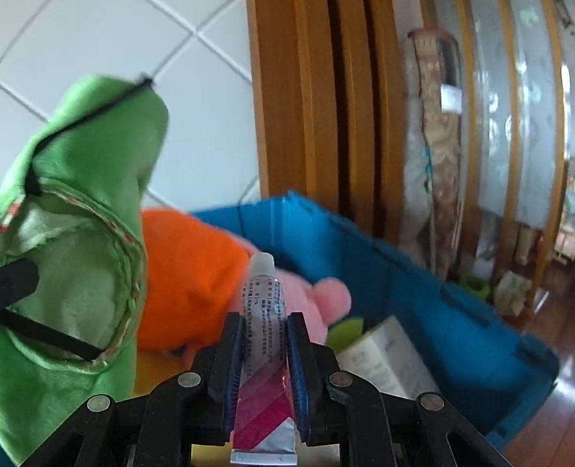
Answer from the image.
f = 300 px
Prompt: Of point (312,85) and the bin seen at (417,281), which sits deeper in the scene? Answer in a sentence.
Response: Ranking point (312,85) and the bin seen at (417,281) by depth, the farther comes out as point (312,85).

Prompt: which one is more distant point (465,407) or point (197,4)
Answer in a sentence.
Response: Out of point (465,407) and point (197,4), the one further from the camera is point (197,4).

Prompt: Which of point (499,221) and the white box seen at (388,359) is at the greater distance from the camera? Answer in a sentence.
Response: From the camera's viewpoint, the farther of point (499,221) and the white box seen at (388,359) is point (499,221).

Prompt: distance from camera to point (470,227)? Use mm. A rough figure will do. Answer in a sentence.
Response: The distance from the camera to point (470,227) is 1222 mm.

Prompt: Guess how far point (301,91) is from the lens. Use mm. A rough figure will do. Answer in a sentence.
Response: The z-distance from the camera to point (301,91) is 740 mm.

